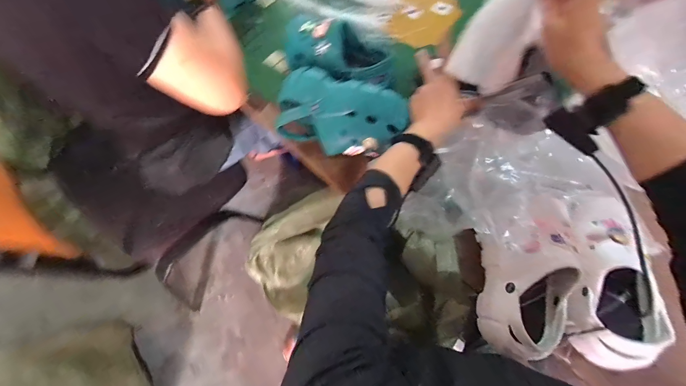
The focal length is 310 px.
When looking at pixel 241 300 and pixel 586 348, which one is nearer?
pixel 586 348

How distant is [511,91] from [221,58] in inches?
18.93

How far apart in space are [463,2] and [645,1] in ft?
1.443

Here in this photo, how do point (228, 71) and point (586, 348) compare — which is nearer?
point (586, 348)

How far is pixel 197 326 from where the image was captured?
1.051 meters

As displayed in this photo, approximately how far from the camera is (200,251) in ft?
3.695

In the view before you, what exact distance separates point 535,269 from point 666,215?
0.155 meters

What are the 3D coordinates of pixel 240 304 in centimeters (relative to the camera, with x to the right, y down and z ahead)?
(-37.5, 40.9, 111.7)

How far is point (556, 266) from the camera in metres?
0.427

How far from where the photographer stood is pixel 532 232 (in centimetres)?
44.7

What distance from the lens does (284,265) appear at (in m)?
0.640

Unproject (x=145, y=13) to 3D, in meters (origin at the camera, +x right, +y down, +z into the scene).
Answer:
(-0.465, -0.423, 0.719)

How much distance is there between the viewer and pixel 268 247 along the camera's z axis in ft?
2.036

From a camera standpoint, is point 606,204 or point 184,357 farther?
point 184,357

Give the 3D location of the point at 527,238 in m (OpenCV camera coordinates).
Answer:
(0.269, 0.066, 0.446)

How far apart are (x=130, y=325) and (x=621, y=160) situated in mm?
1306

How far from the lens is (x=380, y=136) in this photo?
51.9 cm

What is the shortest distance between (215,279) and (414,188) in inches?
36.16

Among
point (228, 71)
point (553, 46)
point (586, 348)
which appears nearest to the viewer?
point (553, 46)

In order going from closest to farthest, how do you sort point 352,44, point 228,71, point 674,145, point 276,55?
point 674,145, point 228,71, point 352,44, point 276,55

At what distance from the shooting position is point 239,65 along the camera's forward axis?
558 mm

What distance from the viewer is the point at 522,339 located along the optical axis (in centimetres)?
42.0

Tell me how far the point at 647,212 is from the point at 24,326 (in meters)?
1.791
